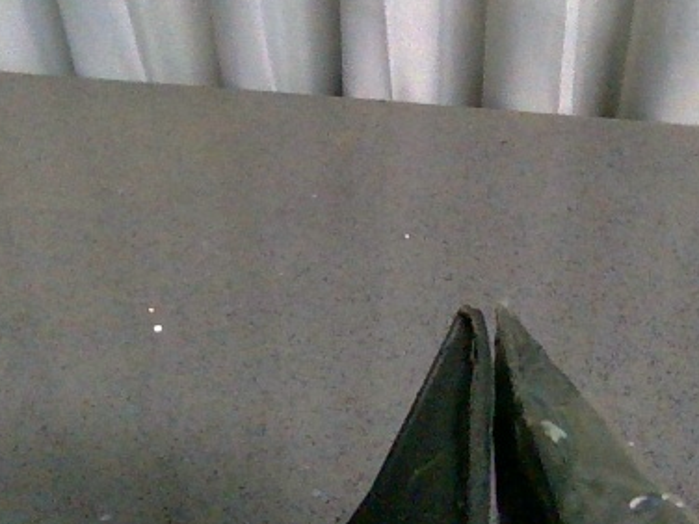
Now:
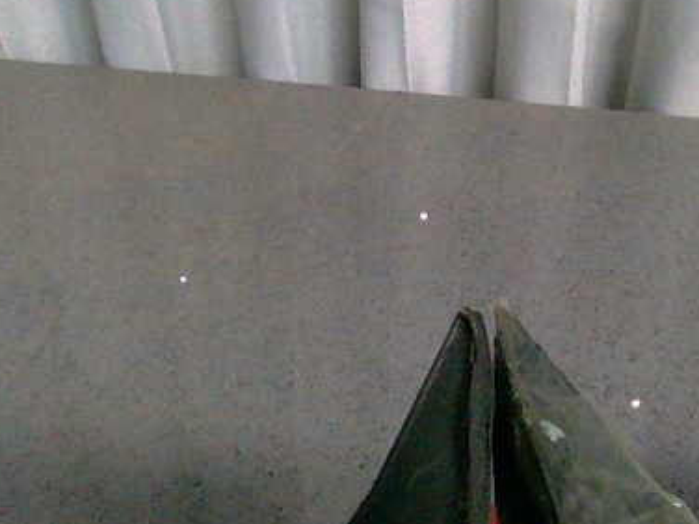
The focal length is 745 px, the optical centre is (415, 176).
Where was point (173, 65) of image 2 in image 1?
[147, 75]
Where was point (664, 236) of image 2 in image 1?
[659, 256]
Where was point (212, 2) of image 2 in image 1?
[186, 10]
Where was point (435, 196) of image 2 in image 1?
[420, 213]
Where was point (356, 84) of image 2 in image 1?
[337, 93]
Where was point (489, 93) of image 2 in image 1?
[477, 102]
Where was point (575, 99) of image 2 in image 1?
[565, 107]
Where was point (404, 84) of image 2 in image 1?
[388, 93]
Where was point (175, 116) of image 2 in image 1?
[149, 128]
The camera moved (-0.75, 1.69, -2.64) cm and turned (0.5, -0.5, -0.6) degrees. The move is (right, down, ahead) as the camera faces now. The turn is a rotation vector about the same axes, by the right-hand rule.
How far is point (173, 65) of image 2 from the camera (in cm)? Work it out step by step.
Match in image 1: (147, 75)
Lens distortion: small
Without the rotation = (147, 75) rotated by (-0.5, 0.5, 0.6) degrees = (156, 79)
Parallax in x = 156 − 173 = -17 px
Pixels from centre = 156 − 415 = -259 px
Depth = (focal length × move right − pixels from centre × move ahead) / parallax = (745 × (-0.75) − (-259) × (-2.64)) / (-17) = (-558.75 − 683.76) / (-17) = -1242.51 / (-17) = 73.1 cm
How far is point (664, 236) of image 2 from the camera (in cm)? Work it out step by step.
Match in image 1: (659, 256)
Lens distortion: small
Without the rotation = (659, 256) rotated by (-0.5, 0.5, 0.6) degrees = (666, 265)
Parallax in y = 265 − 236 = 29 px
Pixels from centre = 265 − 176 = 89 px
Depth = (focal length × move down − pixels from centre × move ahead) / parallax = (745 × 1.69 − 89 × (-2.64)) / 29 = (1259.05 − (-234.96)) / 29 = 1494.01 / 29 = 51.5 cm
